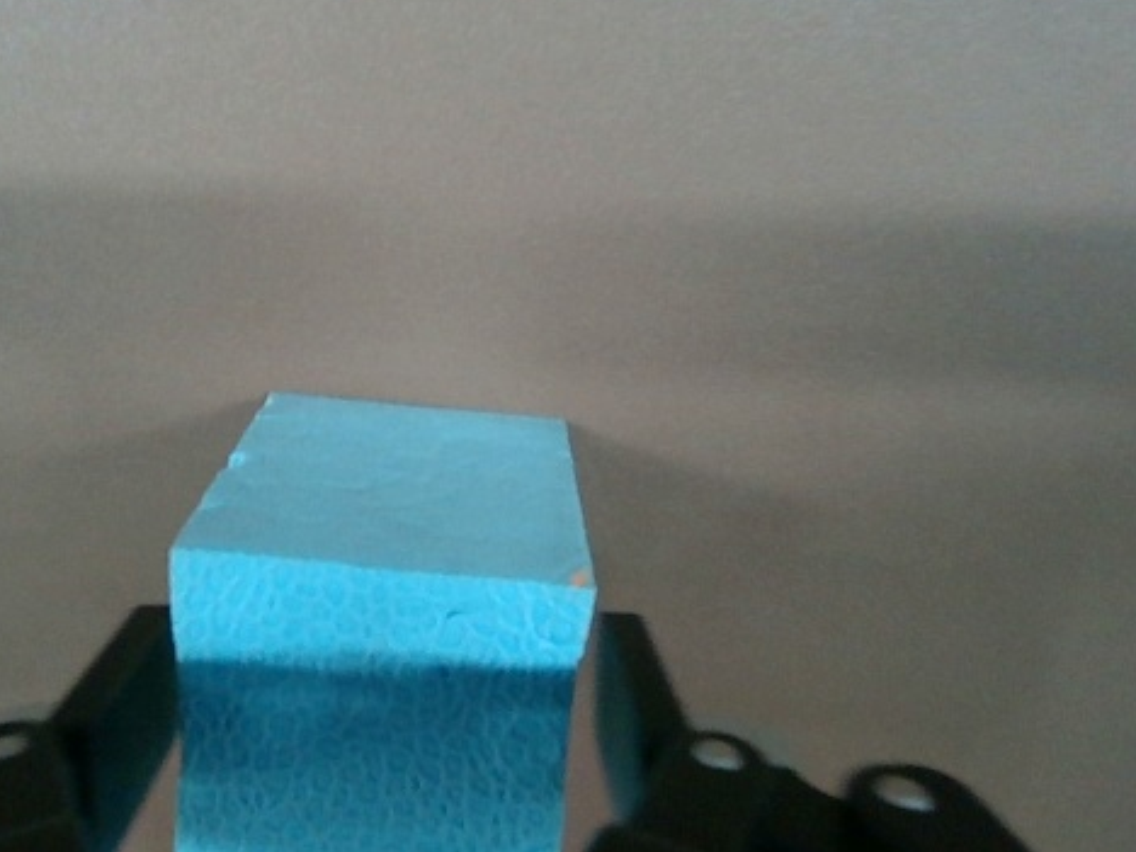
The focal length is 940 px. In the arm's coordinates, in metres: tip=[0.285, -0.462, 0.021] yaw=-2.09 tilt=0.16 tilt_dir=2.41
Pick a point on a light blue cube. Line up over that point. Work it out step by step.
Light blue cube: at (382, 654)
Going straight down, the gripper lands at: (387, 679)
Gap right in the image ~ 0.002 m
Gap up in the image ~ 0.028 m
Image right, in the arm's axes = (cos(yaw), sin(yaw)) = (cos(-2.09), sin(-2.09)) = (-0.496, -0.868)
Image up, in the arm's axes = (-sin(yaw), cos(yaw)) = (0.868, -0.496)
Move = gap right * image right + gap up * image up = 0.002 * (-0.496, -0.868) + 0.028 * (0.868, -0.496) = (0.023, -0.016) m
Target = tip + move = (0.285, -0.462) + (0.023, -0.016) = (0.308, -0.478) m
Length of the move = sqrt(0.023**2 + (-0.016)**2) = 0.028 m
Lined up already (within 0.02 m)? 0.028 >= 0.02, so no
